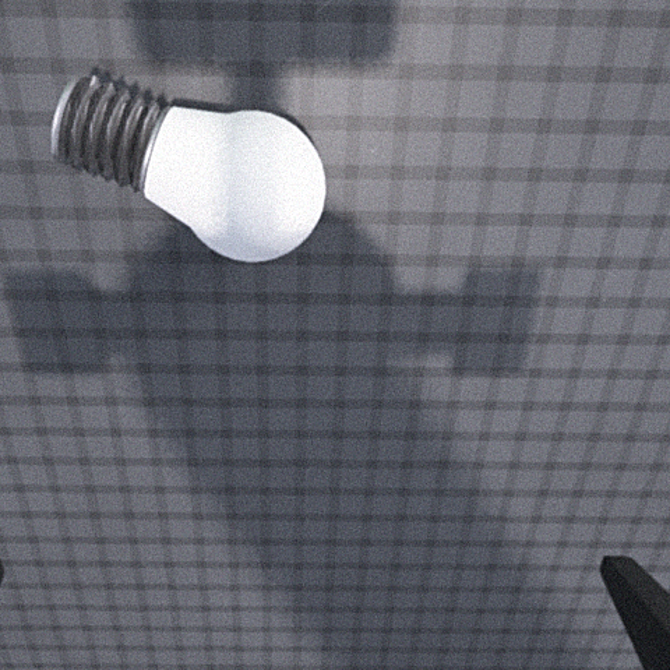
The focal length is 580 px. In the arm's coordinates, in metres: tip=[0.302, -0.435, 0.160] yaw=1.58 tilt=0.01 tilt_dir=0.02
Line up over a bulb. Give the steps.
Bulb: pixel (197, 165)
Going straight down, the gripper lands at: (300, 307)
Error right in the image ≈ -0.026 m
Error up in the image ≈ 0.056 m
Image right, in the arm's axes = (cos(yaw), sin(yaw)) = (cos(1.58), sin(1.58)) = (-0.009, 1.000)
Image up, in the arm's axes = (-sin(yaw), cos(yaw)) = (-1.000, -0.009)
Move = error right * image right + error up * image up = -0.026 * (-0.009, 1.000) + 0.056 * (-1.000, -0.009) = (-0.056, -0.027) m
Target = tip + move = (0.302, -0.435) + (-0.056, -0.027) = (0.246, -0.462) m
Distance to move = sqrt((-0.056)^2 + (-0.027)^2) = 0.062 m
Lined up before moving (within 0.02 m)? 0.062 >= 0.02, so no
